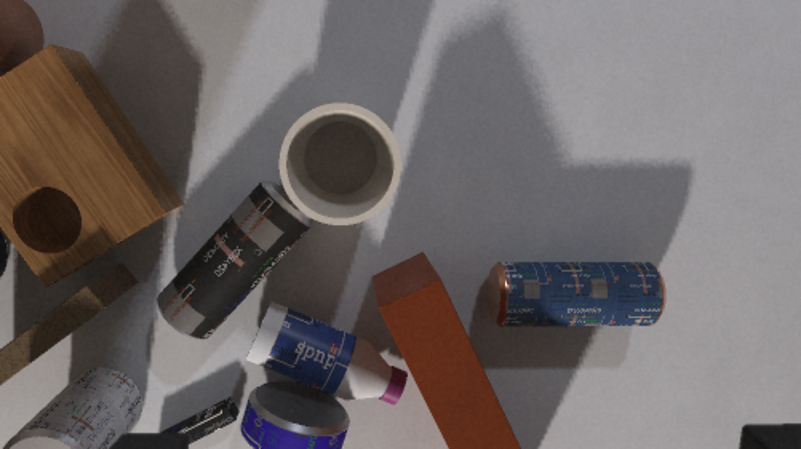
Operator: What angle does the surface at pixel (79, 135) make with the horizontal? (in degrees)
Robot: ~0 degrees.
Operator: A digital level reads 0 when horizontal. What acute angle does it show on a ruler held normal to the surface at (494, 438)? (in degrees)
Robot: ~90 degrees.
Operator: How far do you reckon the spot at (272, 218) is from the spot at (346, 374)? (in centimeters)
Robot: ~13.8 cm.
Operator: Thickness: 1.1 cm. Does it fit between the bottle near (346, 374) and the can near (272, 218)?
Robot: Yep.
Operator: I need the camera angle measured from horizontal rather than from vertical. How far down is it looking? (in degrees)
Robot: ~80 degrees.
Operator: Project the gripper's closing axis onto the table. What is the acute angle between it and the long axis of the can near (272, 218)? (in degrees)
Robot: ~46 degrees.
